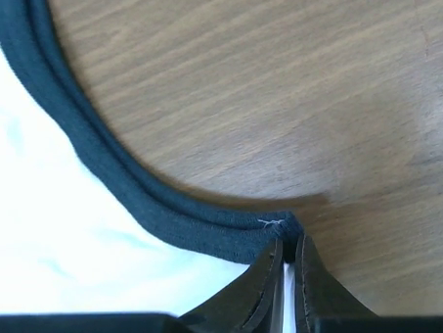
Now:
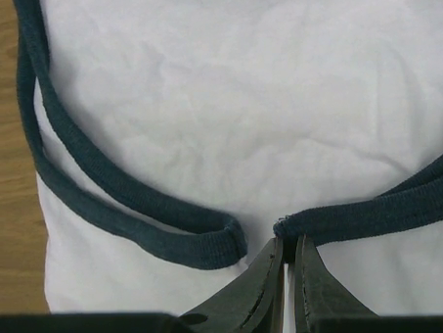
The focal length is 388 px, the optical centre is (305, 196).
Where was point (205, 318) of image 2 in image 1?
on the gripper
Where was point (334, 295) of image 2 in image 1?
on the gripper
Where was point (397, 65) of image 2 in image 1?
out of view
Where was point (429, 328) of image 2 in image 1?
on the gripper
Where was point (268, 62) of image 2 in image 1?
out of view
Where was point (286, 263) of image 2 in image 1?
on the gripper
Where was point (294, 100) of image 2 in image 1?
out of view
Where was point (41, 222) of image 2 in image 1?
out of view
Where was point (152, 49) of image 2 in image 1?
out of view
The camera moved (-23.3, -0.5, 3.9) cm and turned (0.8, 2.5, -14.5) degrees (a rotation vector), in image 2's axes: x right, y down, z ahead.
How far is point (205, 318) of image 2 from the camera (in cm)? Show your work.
In image 1: it moves with the camera, so can't triangulate
Estimated depth ~ 7.4 cm
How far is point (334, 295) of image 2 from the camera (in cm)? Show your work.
In image 1: it moves with the camera, so can't triangulate
Estimated depth ~ 8.9 cm
